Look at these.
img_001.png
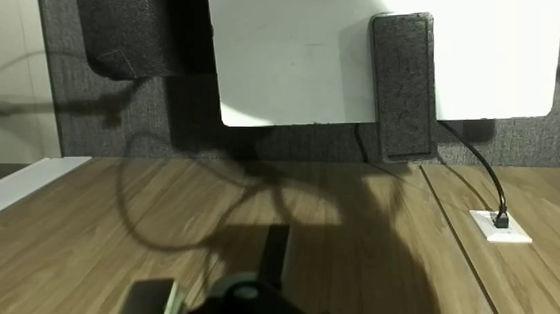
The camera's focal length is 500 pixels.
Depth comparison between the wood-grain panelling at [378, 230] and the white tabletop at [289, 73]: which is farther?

The wood-grain panelling.

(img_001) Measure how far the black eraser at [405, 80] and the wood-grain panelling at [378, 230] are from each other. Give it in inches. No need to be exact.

23 inches.

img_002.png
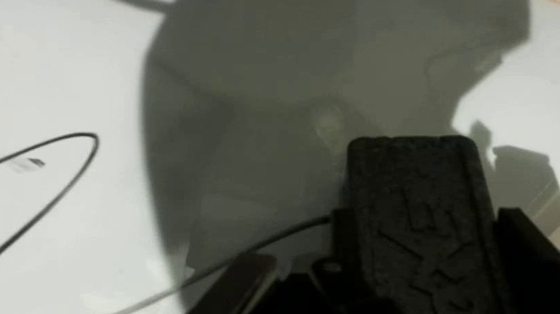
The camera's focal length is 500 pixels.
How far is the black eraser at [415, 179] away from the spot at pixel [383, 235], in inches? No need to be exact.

1 inch.

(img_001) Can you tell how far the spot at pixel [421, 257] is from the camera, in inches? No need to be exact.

34 inches.

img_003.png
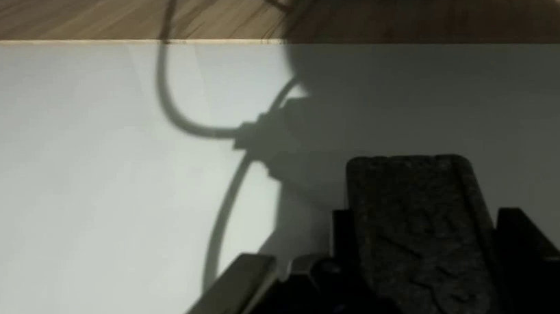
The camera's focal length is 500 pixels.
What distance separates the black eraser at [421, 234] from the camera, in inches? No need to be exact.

6 inches.

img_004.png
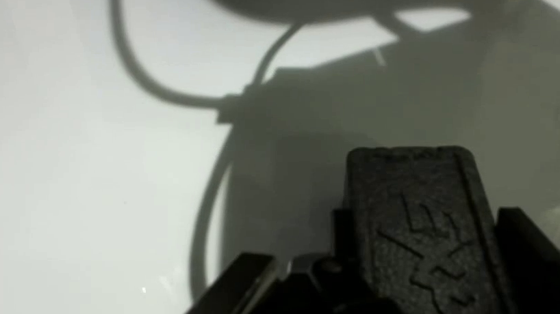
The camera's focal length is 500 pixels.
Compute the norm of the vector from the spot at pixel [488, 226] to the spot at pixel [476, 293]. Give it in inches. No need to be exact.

1 inch.

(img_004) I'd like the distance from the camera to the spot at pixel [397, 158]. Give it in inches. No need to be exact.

7 inches.

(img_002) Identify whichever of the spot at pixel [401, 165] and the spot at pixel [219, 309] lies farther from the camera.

The spot at pixel [401, 165].

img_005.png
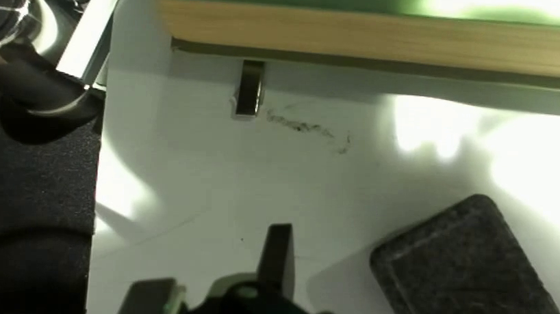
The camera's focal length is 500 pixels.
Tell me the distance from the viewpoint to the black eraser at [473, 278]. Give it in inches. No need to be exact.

7 inches.

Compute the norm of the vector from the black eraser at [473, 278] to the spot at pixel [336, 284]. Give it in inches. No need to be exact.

2 inches.

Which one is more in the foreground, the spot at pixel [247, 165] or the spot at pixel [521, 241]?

The spot at pixel [521, 241].

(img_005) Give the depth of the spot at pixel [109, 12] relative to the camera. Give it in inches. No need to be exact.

11 inches.

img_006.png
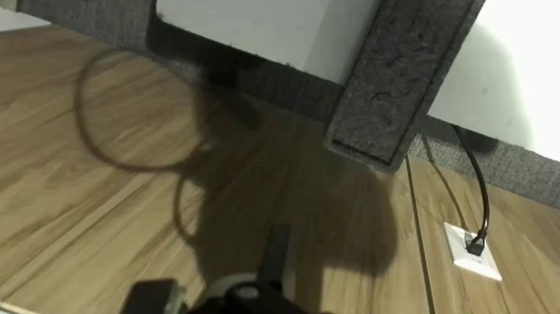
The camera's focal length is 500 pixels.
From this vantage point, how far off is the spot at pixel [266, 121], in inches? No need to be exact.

47 inches.

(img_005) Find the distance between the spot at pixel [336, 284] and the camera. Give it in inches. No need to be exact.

8 inches.

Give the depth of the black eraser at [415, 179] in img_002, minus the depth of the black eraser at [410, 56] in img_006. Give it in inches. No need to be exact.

-4 inches.

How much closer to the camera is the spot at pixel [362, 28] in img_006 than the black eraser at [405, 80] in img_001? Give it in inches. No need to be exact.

5 inches.

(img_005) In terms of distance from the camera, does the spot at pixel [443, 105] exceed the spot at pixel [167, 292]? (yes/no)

Yes.

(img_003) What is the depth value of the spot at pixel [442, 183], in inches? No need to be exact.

7 inches.

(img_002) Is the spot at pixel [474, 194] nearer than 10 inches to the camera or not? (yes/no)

Yes.

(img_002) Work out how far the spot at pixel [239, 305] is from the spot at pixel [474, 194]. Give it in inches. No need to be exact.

4 inches.

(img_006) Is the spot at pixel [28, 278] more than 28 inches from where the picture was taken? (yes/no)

No.

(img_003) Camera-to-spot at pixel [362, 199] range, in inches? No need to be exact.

7 inches.

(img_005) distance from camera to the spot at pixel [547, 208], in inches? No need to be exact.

8 inches.

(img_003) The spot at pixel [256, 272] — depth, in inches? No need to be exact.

5 inches.

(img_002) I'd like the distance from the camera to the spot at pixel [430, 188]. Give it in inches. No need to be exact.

7 inches.

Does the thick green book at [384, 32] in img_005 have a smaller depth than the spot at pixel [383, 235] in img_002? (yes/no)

No.

